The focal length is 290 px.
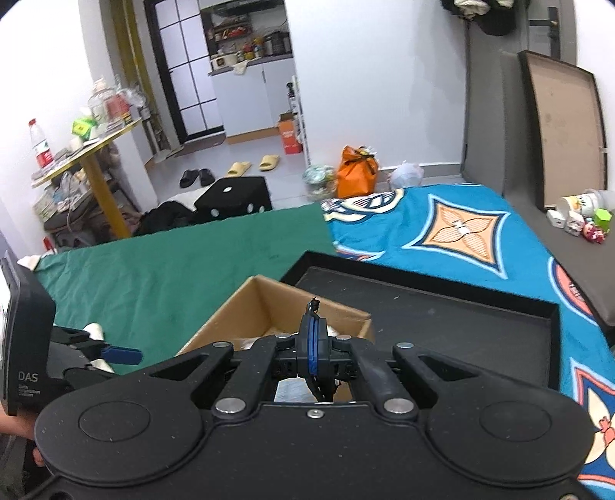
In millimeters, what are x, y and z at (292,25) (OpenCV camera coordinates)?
(-109, -1071, 1035)

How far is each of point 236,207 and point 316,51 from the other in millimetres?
849

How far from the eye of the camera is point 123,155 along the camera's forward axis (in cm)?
135.9

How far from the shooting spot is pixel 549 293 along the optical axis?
0.328 meters

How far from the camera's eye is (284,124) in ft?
6.342

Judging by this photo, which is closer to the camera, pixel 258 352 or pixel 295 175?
pixel 258 352

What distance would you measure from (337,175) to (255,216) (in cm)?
86.7

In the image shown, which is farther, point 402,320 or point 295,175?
point 295,175

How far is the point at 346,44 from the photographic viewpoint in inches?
43.35

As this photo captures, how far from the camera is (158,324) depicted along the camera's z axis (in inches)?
16.73

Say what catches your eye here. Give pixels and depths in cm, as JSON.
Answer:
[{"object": "orange bag", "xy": [358, 177], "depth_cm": 131.3}, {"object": "black stool", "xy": [235, 196], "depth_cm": 119.3}]

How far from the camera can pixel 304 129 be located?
147.1 centimetres

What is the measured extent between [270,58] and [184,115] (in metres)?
1.287

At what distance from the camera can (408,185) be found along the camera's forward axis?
4.319ft

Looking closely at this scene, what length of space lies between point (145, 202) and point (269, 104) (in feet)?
4.602

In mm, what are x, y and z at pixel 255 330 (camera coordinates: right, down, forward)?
(-77, 98, 350)

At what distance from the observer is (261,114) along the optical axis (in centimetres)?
236.8

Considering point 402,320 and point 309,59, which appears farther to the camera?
point 309,59
